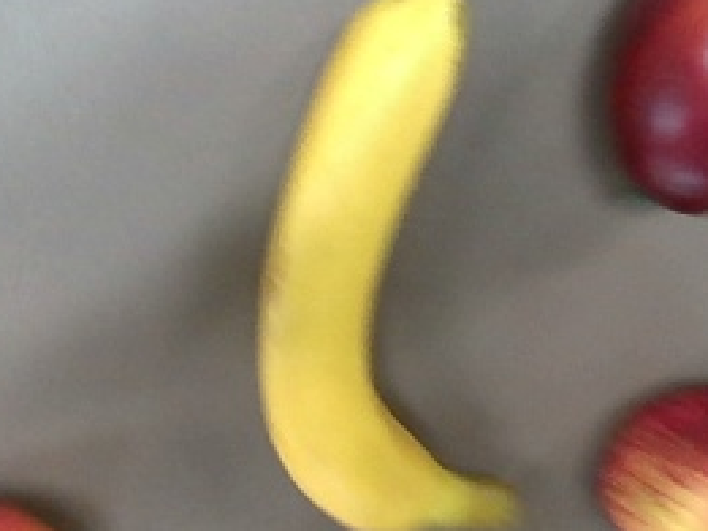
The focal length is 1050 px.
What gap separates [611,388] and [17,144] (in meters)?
0.21

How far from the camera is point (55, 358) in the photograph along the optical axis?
34.1cm

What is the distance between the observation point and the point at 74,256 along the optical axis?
0.33 m

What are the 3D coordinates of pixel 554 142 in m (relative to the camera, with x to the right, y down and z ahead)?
(0.064, -0.040, 0.340)

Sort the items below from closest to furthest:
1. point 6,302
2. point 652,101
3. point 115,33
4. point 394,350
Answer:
point 652,101 → point 115,33 → point 6,302 → point 394,350

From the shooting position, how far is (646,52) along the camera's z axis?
29.1cm

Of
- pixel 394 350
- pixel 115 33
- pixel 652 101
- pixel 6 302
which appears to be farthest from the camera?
pixel 394 350

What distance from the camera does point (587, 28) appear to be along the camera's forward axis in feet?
1.08

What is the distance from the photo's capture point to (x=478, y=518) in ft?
1.19

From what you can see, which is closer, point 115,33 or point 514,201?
point 115,33

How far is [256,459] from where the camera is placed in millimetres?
362

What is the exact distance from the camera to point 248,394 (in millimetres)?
354

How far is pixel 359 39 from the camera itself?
29.7cm

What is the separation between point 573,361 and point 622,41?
10.9 centimetres

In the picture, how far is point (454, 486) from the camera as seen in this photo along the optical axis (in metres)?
0.35

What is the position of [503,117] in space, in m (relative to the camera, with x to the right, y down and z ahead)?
(0.047, -0.047, 0.335)

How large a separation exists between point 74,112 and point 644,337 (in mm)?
204

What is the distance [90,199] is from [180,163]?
30 millimetres

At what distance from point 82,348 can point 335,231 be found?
0.10m

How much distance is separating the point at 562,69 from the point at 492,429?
126 millimetres

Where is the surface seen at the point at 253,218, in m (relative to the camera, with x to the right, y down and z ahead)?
(-0.032, -0.015, 0.335)

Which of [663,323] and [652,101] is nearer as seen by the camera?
[652,101]
